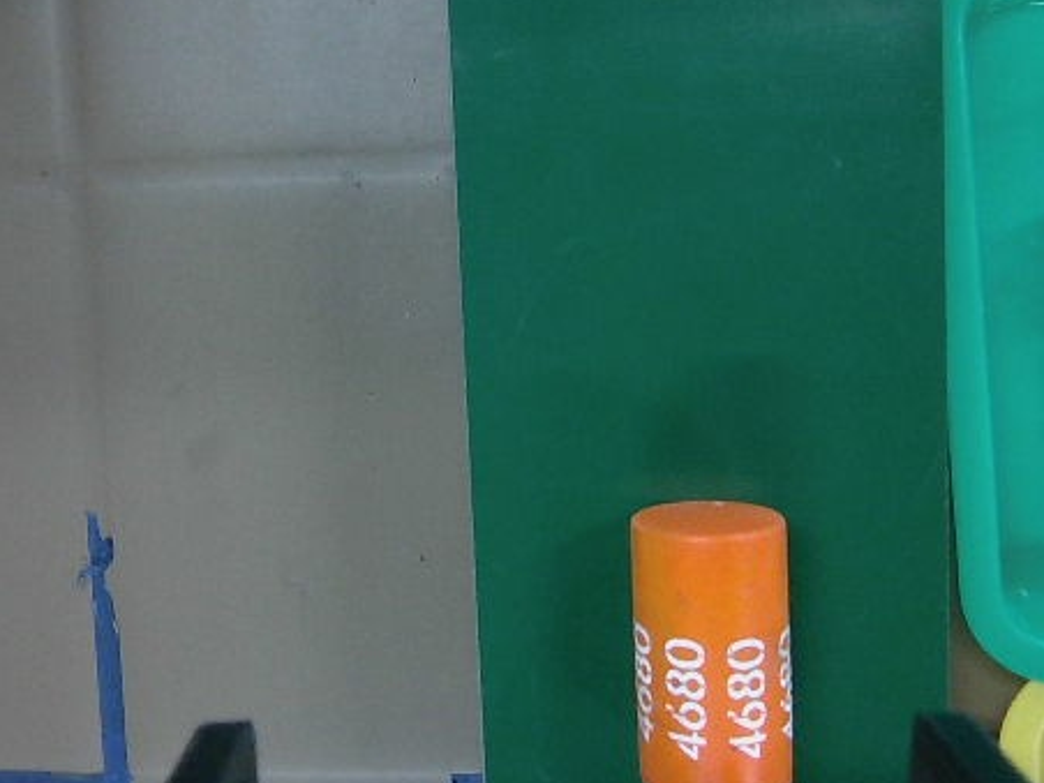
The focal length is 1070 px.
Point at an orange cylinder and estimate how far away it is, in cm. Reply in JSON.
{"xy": [712, 634], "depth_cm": 30.7}
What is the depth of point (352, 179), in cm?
40.6
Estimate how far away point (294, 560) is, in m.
0.422
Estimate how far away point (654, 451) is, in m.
0.334
